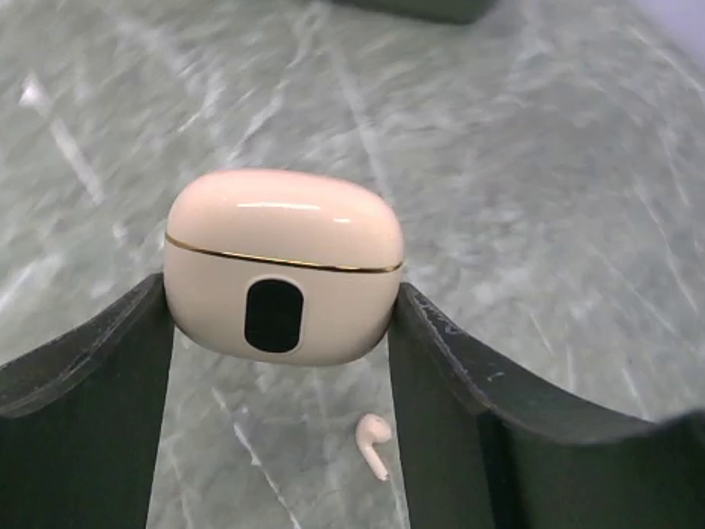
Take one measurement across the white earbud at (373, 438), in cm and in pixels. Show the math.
Real size ≈ 2.8 cm
Endpoints: (373, 414), (373, 471)
Size in the image = 471 - 414 = 57 px
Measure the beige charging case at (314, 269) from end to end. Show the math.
Real size ≈ 5.2 cm
Endpoints: (165, 256), (400, 277)
Size in the image = sqrt((400 - 165)^2 + (277 - 256)^2) = 236 px
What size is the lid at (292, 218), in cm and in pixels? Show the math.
Real size ≈ 5.1 cm
Endpoints: (174, 204), (400, 231)
Size in the image = sqrt((400 - 174)^2 + (231 - 204)^2) = 228 px
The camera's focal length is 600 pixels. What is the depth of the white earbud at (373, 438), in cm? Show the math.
Distance = focal length * real size / size in the image = 600 * 2.8 / 57 = 29.5 cm
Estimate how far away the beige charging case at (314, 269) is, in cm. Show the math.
Distance = focal length * real size / size in the image = 600 * 5.2 / 236 = 13.2 cm
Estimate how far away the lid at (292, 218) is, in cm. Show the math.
Distance = focal length * real size / size in the image = 600 * 5.1 / 228 = 13.4 cm
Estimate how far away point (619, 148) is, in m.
0.493
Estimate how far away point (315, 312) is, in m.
0.130
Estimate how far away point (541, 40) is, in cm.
54.4
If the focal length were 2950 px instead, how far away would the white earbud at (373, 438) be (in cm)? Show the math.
Distance = focal length * real size / size in the image = 2950 * 2.8 / 57 = 144.9 cm
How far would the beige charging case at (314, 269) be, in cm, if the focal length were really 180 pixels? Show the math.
Distance = focal length * real size / size in the image = 180 * 5.2 / 236 = 4.0 cm
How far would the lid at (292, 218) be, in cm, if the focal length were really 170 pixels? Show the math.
Distance = focal length * real size / size in the image = 170 * 5.1 / 228 = 3.8 cm
